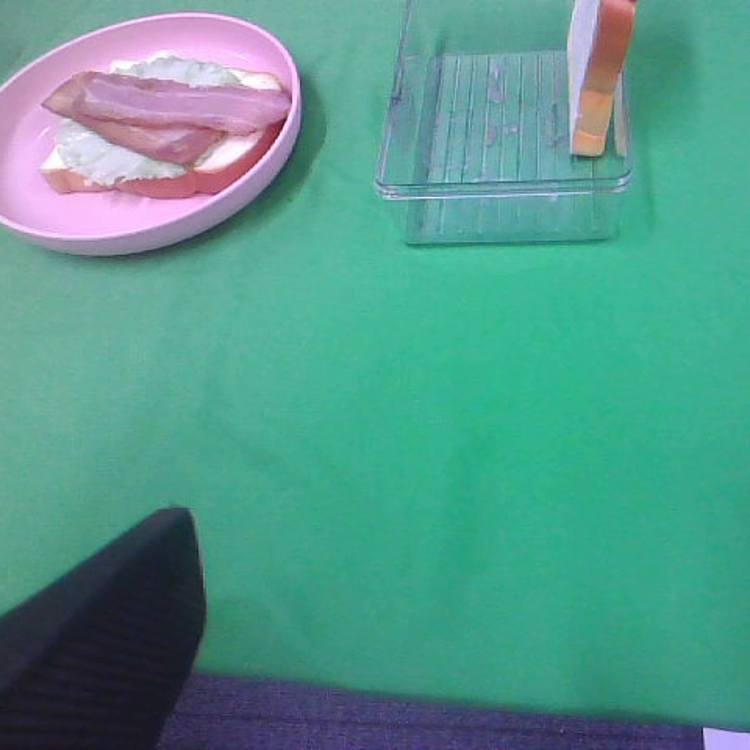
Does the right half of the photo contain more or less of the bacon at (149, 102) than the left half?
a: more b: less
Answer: b
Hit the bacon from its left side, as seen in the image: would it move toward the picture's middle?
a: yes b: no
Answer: a
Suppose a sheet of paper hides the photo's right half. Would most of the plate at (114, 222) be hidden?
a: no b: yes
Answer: a
